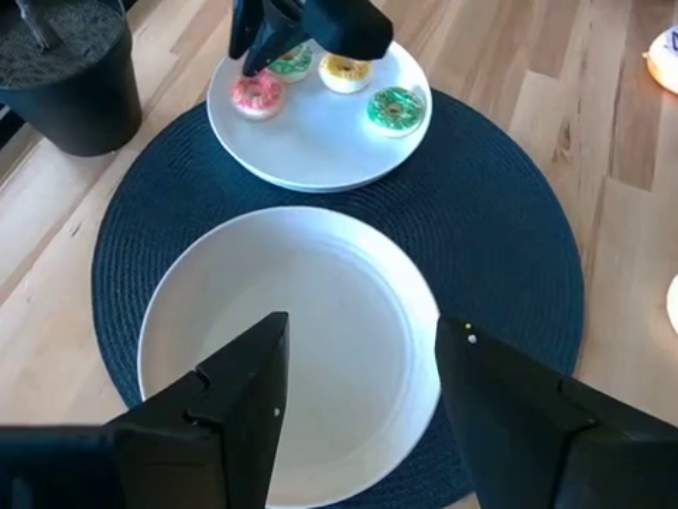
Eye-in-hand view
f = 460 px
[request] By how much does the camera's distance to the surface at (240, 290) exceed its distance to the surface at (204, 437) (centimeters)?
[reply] 28.3 cm
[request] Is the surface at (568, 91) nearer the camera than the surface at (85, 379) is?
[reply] no
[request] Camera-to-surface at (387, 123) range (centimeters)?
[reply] 39.7 cm
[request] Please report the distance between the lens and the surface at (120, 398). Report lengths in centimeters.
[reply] 30.4 cm
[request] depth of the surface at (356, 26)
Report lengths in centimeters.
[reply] 29.6 cm
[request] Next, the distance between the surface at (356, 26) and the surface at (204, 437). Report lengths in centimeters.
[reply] 29.7 cm
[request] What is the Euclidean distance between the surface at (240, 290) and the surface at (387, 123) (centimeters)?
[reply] 19.1 cm
